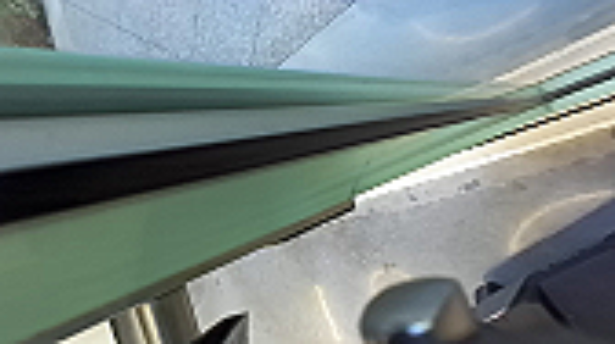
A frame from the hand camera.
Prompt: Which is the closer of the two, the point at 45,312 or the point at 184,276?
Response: The point at 45,312

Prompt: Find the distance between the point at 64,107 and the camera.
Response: 125 mm

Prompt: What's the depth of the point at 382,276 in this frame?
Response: 1298 mm

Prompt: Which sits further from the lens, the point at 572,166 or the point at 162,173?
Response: The point at 572,166

